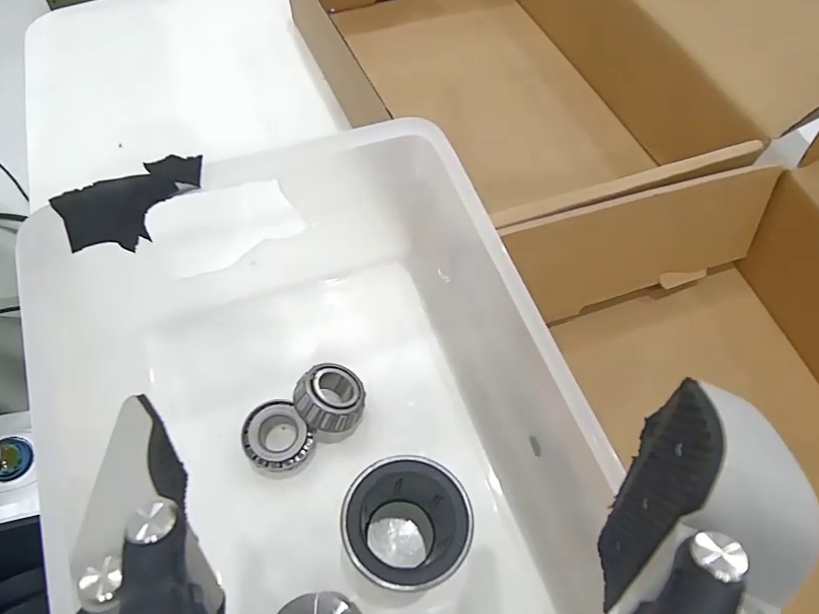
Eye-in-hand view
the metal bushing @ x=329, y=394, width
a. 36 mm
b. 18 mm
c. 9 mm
a

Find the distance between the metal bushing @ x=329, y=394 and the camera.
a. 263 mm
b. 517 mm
a

